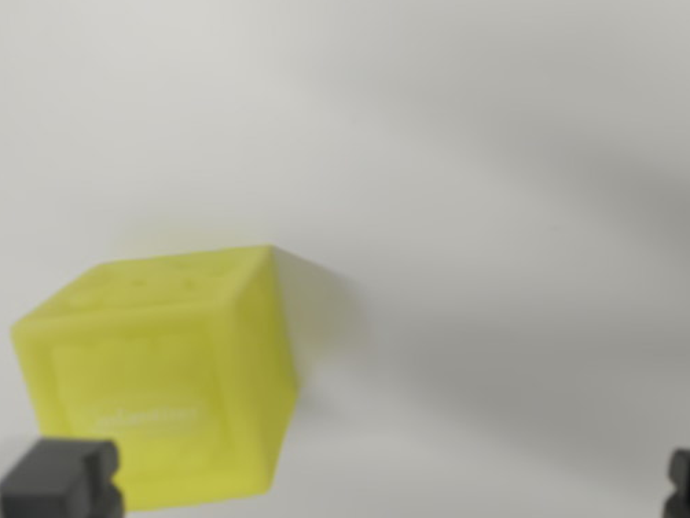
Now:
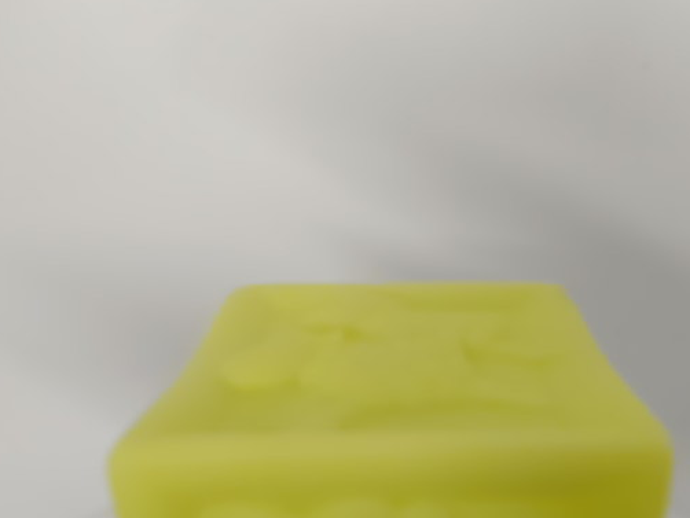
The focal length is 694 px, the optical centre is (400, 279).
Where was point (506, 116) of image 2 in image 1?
[251, 171]
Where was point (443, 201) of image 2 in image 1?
[215, 244]
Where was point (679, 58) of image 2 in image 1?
[379, 111]
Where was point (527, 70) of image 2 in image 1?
[259, 134]
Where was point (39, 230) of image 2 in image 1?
out of view
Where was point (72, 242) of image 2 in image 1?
out of view
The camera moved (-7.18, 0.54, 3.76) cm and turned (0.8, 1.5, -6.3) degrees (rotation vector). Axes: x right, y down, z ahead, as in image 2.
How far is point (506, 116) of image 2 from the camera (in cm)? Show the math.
In image 1: (251, 171)
Lens distortion: small
With the camera's turn undone = (251, 171) rotated by (-0.8, -1.5, 6.3) degrees = (245, 164)
Parallax in x = 245 - 506 = -261 px
Pixels from centre = 245 - 400 = -155 px
Depth = (focal length · move right - pixels from centre · move ahead) / parallax = (694 · (-7.18) - (-155) · 3.76) / (-261) = (-4982.92 - (-582.8)) / (-261) = -4400.12 / (-261) = 16.9 cm
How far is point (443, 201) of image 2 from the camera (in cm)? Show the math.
In image 1: (215, 244)
Lens distortion: small
With the camera's turn undone = (215, 244) rotated by (-0.8, -1.5, 6.3) degrees = (200, 232)
Parallax in x = 200 - 443 = -243 px
Pixels from centre = 200 - 400 = -200 px
Depth = (focal length · move right - pixels from centre · move ahead) / parallax = (694 · (-7.18) - (-200) · 3.76) / (-243) = (-4982.92 - (-752)) / (-243) = -4230.92 / (-243) = 17.4 cm
